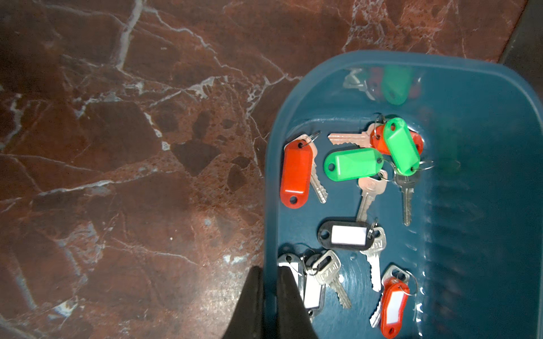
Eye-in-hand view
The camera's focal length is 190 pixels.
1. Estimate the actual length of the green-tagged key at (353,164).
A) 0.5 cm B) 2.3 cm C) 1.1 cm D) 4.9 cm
D
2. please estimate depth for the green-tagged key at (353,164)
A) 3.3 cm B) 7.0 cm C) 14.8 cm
C
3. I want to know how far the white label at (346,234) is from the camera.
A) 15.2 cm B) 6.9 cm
A
